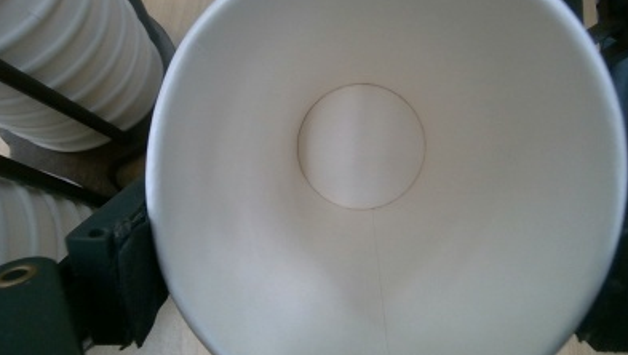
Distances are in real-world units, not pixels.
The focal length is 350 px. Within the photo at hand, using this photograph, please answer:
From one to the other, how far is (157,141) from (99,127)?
0.416 ft

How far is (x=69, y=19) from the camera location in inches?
4.81

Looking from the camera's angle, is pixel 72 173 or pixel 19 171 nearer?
pixel 19 171

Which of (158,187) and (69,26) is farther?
(69,26)

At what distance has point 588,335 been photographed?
0.208 feet

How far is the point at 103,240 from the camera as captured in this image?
5.5 cm

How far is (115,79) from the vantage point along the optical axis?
0.514 feet

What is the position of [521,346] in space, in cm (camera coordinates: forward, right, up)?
(6.2, 3.7, -3.0)

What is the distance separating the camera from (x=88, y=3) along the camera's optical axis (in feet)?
0.423

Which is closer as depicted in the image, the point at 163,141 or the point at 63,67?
the point at 163,141

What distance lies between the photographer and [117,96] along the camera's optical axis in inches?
6.45

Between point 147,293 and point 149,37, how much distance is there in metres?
0.171

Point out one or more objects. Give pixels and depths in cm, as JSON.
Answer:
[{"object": "stacks", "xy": [56, 55], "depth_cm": 12.4}]

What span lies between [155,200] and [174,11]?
0.664 feet

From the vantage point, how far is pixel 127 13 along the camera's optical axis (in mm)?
158

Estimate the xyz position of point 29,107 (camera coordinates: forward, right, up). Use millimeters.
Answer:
(138, -116, 28)

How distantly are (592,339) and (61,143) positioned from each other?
21.7cm

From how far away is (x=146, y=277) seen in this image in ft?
0.207
